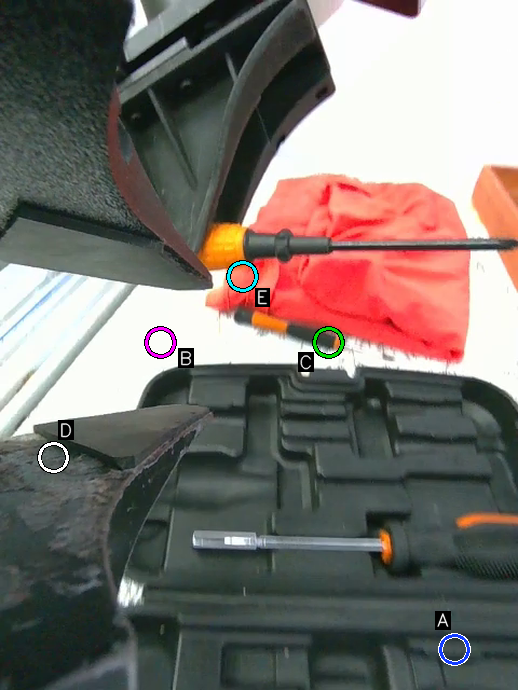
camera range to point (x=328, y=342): 35 cm
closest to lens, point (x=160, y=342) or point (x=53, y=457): point (x=53, y=457)
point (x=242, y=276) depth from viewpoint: 41 cm
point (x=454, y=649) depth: 18 cm
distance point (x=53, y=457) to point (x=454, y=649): 20 cm
